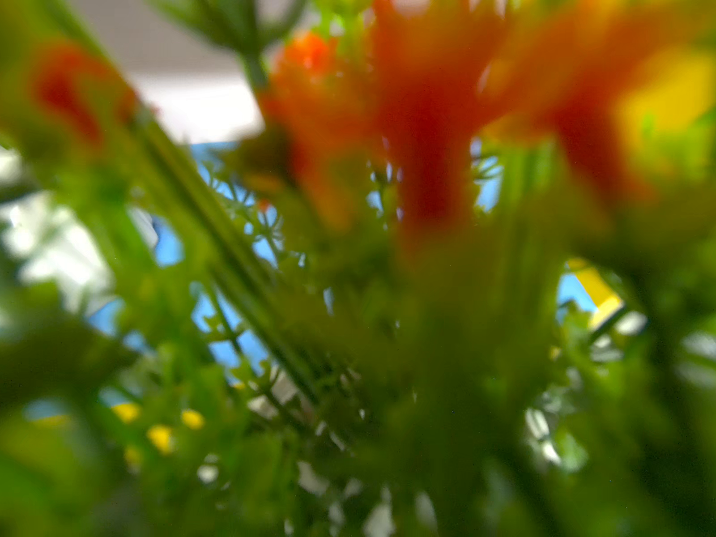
camera-to-surface at (552, 449) distance (centimeters): 6.2
distance from the surface at (543, 447) to the surface at (330, 502) (centimeters): 5.3
the surface at (326, 408) or the surface at (218, 517) farther away: surface at (326, 408)
